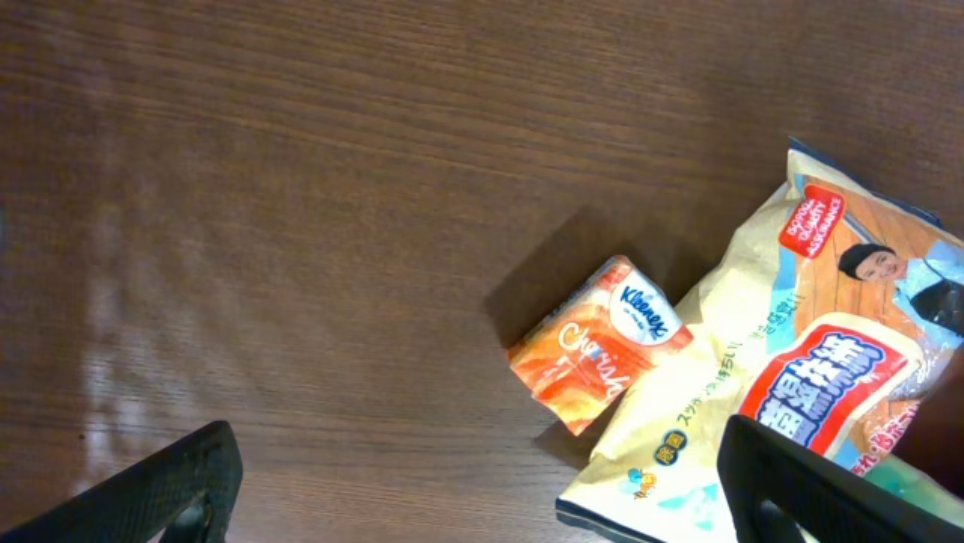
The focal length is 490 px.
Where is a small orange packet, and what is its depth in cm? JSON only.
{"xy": [594, 346], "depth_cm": 22.7}
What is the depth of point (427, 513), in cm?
27.4
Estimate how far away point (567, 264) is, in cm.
25.0
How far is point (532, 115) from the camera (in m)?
0.235
